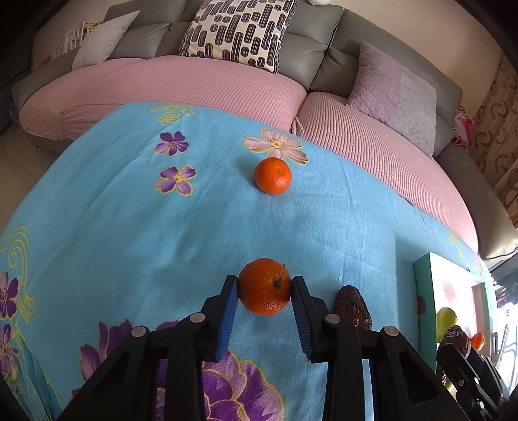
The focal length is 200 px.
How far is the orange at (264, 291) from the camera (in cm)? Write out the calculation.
True size ≈ 3.4 cm
Edge pixels: (264, 257), (264, 315)
Apparent size = 315 - 257 = 58 px
Depth = focal length * true size / apparent size = 200 * 3.4 / 58 = 11.7 cm
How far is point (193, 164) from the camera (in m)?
0.190
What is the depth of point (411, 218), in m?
0.254
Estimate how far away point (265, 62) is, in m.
0.484
